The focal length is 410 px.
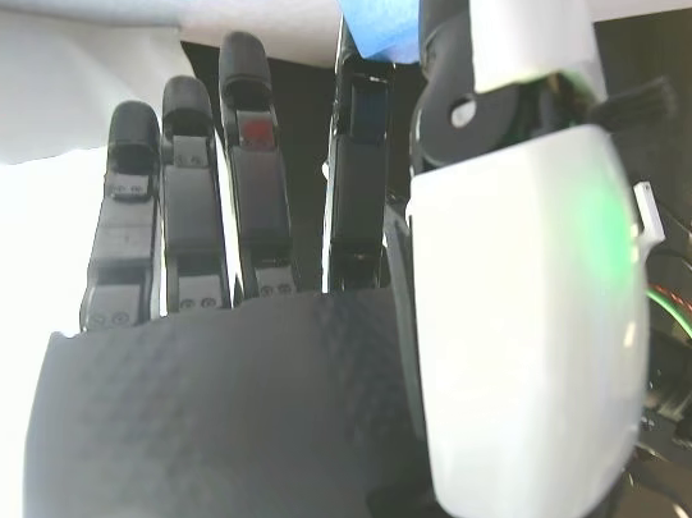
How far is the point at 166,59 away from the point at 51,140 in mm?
167

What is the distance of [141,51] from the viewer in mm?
428

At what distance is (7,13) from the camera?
348 mm

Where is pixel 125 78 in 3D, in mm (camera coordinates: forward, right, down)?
(404, -216, -177)

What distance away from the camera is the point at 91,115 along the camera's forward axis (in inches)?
14.60

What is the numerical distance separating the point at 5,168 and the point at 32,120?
4.8cm

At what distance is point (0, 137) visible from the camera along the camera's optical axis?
1.015 feet

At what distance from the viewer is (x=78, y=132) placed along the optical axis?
0.36 m

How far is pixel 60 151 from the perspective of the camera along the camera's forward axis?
0.34m

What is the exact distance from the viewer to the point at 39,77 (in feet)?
1.14

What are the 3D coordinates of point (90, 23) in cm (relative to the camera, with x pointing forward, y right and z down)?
(40.6, -25.4, -23.4)

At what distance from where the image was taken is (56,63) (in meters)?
0.36

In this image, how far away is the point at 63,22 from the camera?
380mm

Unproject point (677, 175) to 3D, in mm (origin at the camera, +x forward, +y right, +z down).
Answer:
(680, 579, -147)

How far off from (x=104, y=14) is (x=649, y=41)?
2.648ft
